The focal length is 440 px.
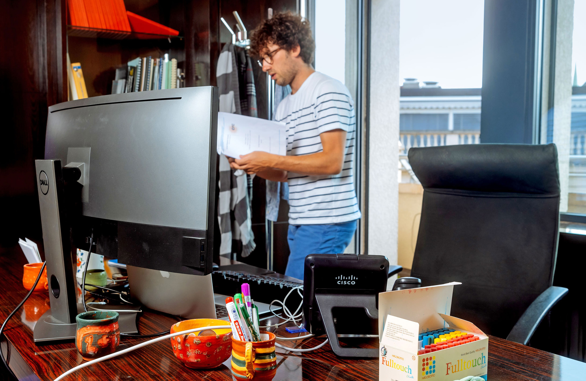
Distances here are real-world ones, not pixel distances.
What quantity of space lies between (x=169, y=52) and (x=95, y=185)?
1.90 meters

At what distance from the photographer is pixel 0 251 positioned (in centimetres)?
176

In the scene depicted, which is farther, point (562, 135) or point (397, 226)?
point (397, 226)

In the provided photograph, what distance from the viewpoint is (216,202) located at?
8.37ft

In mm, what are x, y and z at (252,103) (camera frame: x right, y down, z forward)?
(-233, -499, 2520)

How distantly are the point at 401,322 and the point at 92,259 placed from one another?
0.94 metres

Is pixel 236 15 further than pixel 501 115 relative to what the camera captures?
Yes

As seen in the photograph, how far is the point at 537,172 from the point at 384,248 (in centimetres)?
169

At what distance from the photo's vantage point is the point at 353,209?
1.75 m

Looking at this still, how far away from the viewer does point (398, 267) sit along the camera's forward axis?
1345 millimetres

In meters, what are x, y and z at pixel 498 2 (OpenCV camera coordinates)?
(0.92, -0.84, 1.97)

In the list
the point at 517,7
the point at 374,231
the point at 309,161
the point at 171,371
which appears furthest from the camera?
the point at 374,231

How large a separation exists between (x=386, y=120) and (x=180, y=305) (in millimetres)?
2159

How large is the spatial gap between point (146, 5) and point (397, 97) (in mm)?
1585

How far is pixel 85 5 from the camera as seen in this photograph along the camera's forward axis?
2.21 m

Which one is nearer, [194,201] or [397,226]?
[194,201]

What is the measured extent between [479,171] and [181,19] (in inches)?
77.3

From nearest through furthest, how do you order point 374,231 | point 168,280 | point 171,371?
point 171,371, point 168,280, point 374,231

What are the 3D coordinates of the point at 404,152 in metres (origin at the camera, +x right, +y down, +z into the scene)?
(0.96, -0.32, 3.80)

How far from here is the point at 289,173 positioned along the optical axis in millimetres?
1799

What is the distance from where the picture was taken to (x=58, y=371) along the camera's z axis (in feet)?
2.26

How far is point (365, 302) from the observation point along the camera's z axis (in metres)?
0.83

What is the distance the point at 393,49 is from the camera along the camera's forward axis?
277 cm
